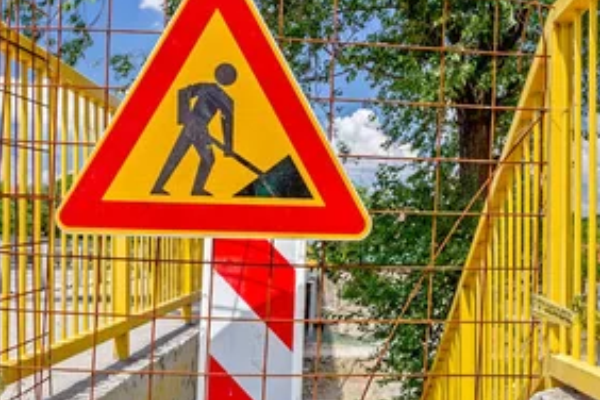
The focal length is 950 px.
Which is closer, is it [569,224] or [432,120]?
[569,224]

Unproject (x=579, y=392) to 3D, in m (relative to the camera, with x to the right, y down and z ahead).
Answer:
(1.01, 0.70, 3.36)

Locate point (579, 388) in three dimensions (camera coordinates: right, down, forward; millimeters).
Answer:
(976, 657, 3237)

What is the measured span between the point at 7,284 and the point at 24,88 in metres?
0.88

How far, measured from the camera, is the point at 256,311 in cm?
499

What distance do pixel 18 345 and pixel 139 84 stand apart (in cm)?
124

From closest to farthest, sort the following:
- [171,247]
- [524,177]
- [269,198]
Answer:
[269,198] < [524,177] < [171,247]

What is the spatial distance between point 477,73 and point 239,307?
416cm

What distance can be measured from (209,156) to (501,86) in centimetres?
555

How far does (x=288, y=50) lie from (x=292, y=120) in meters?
5.56

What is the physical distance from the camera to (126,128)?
3422mm

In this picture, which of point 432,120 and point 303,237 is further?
point 432,120

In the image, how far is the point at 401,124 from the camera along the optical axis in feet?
27.0

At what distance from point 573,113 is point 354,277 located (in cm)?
451

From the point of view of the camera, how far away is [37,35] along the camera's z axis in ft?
14.5

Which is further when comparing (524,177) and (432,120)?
(432,120)

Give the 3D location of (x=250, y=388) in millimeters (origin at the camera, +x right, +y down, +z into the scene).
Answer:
(-249, 951, 4823)

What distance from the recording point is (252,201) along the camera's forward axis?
11.2ft

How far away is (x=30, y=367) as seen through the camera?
13.1 feet

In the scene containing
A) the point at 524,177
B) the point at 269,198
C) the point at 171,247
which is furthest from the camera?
the point at 171,247

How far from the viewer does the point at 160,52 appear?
11.2 ft

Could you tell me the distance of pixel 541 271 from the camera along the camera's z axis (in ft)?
12.8

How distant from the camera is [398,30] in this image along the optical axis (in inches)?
340
